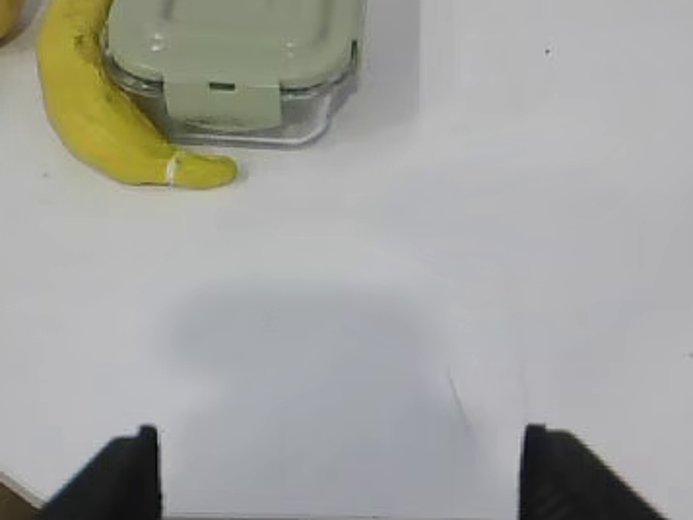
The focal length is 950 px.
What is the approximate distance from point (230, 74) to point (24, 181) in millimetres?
110

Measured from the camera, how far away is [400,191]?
16.76 inches

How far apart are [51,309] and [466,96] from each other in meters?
0.219

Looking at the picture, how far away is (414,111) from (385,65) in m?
0.035

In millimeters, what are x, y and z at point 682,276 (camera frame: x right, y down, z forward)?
(141, 7, 401)

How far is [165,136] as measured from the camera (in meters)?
0.422

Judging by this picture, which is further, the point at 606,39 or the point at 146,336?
the point at 606,39

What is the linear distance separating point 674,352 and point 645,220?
0.225 ft

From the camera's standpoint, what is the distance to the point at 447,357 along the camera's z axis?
1.222ft

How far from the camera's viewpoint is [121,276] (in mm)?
393

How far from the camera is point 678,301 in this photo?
39.2cm

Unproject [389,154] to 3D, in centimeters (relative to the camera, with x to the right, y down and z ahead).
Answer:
(2.0, -4.9, 44.0)

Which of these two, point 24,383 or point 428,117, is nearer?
point 24,383

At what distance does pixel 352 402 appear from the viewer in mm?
359

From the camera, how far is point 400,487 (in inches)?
13.31

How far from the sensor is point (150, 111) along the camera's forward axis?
0.408m

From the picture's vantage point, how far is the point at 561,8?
0.509 m

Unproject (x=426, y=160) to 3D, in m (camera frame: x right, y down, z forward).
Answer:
(0.036, -0.046, 0.438)

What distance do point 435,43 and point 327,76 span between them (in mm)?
119

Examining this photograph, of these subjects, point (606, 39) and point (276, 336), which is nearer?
point (276, 336)

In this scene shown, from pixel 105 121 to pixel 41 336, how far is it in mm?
95
